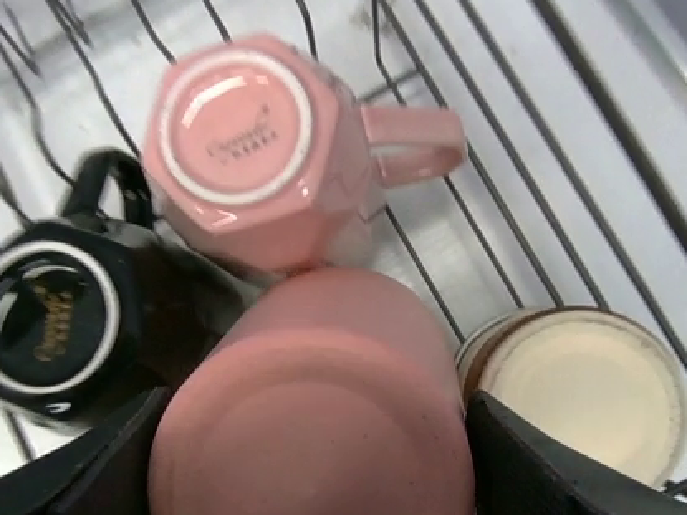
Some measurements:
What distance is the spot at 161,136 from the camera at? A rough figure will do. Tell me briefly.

Maybe 198 mm.

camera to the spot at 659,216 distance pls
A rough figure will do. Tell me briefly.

316 mm or so.

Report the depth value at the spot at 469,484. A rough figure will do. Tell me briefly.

Looks like 111 mm.

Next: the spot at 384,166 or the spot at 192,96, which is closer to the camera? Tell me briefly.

Should be the spot at 192,96.

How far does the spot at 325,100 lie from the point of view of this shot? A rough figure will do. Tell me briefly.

Somewhere near 198 mm.

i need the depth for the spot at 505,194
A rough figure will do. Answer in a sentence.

It's roughly 323 mm from the lens.

